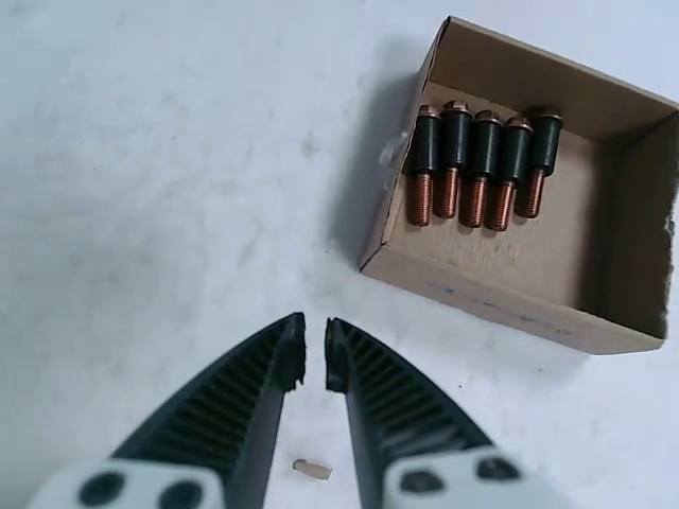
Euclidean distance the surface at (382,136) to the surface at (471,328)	0.125 m
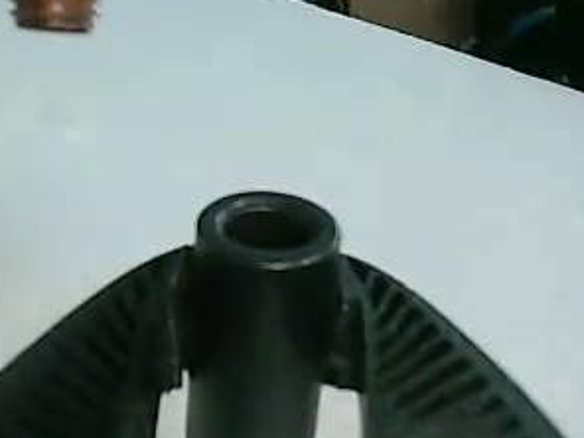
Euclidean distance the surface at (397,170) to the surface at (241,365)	0.274 m
